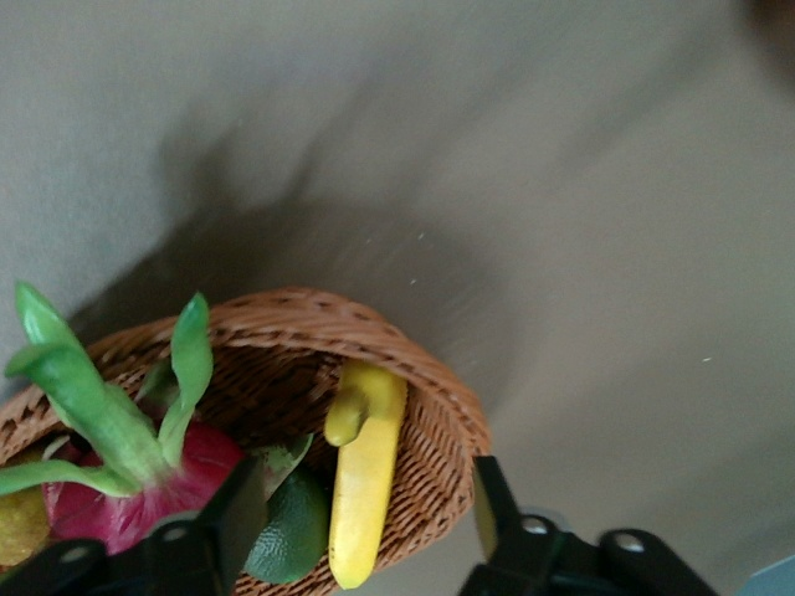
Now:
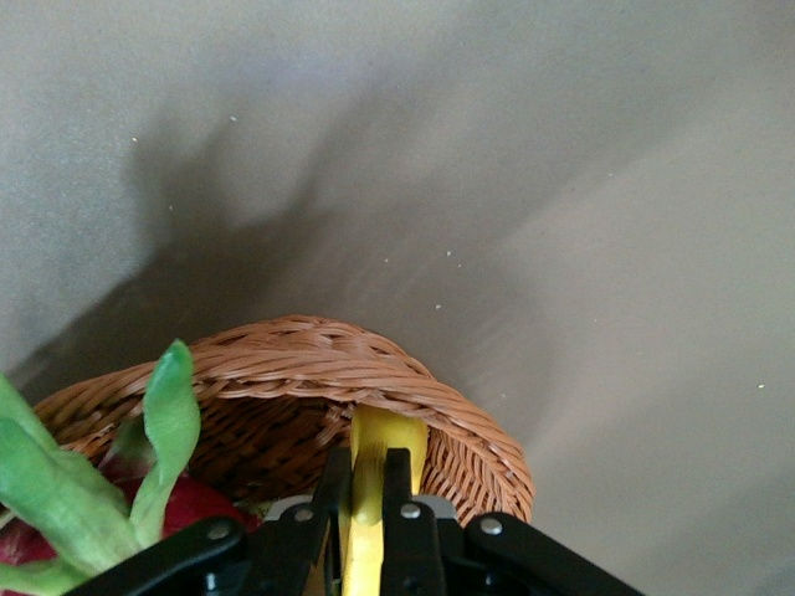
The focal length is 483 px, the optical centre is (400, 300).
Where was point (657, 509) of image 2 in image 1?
[619, 473]
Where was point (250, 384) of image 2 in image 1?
[251, 335]
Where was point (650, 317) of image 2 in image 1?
[600, 294]
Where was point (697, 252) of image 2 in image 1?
[638, 237]
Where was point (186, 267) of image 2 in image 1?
[201, 244]
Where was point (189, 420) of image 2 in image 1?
[205, 360]
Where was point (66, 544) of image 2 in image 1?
[111, 452]
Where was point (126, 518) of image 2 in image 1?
[155, 438]
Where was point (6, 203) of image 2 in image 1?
[58, 189]
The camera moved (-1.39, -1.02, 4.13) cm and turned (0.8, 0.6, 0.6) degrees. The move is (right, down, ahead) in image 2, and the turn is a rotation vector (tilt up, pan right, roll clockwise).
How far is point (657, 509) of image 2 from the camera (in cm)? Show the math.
In image 1: (619, 473)
Lens distortion: small
Without the rotation = (619, 473) rotated by (-0.8, -0.6, -0.6) degrees = (616, 478)
Shift in x = 616 − 657 = -41 px
Pixels from centre = 616 − 400 = 216 px
Depth = (focal length × move right − pixels from centre × move ahead) ÷ shift = (483 × (-1.39) − 216 × 4.13) ÷ (-41) = (-671.37 − 892.08) ÷ (-41) = -1563.45 ÷ (-41) = 38.1 cm
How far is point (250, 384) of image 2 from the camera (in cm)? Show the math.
In image 1: (251, 335)
Lens distortion: small
Without the rotation = (251, 335) rotated by (-0.8, -0.6, -0.6) degrees = (246, 344)
Shift in y = 344 − 384 = -40 px
Pixels from centre = 344 − 300 = 44 px
Depth = (focal length × move down − pixels from centre × move ahead) ÷ shift = (483 × (-1.02) − 44 × 4.13) ÷ (-40) = (-492.66 − 181.72) ÷ (-40) = -674.38 ÷ (-40) = 16.9 cm
